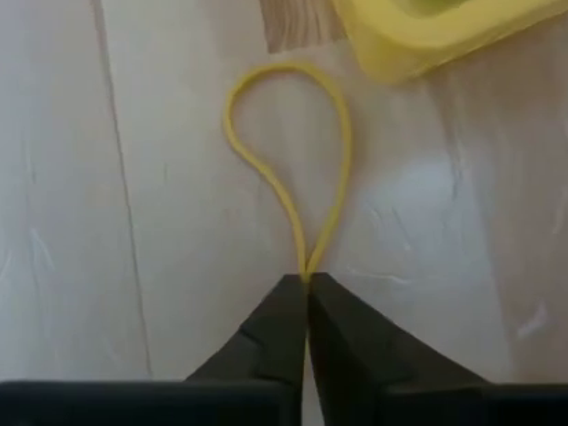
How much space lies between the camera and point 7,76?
0.392 ft

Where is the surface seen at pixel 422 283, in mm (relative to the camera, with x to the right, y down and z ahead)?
(33, 17, 108)

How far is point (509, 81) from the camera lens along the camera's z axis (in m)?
0.110

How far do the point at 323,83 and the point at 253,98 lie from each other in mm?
18

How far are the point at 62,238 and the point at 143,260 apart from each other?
0.91 inches

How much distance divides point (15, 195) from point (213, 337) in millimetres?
65

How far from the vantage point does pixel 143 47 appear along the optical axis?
11.7 centimetres

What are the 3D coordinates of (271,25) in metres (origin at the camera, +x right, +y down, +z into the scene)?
(-0.003, -0.048, 0.115)

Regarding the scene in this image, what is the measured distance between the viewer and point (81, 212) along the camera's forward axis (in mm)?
115

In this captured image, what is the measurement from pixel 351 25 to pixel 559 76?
0.051m

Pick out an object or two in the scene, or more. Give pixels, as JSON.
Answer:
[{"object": "yellow band", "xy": [289, 158]}]

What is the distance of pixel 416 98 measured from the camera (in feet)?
0.365

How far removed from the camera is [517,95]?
11.0cm

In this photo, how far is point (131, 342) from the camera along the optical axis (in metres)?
0.111

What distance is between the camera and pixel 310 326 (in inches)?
3.65
